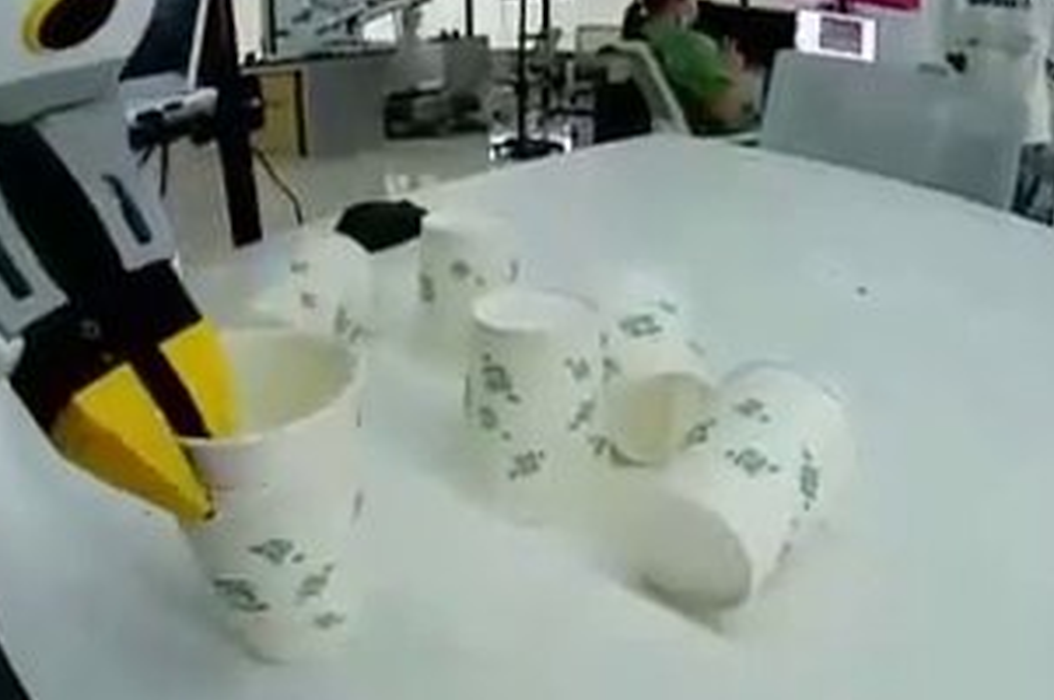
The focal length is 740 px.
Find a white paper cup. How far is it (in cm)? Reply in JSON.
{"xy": [470, 264], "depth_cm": 40.4}
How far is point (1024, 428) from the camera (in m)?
0.381
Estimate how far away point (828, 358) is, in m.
0.453
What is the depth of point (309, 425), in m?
0.195
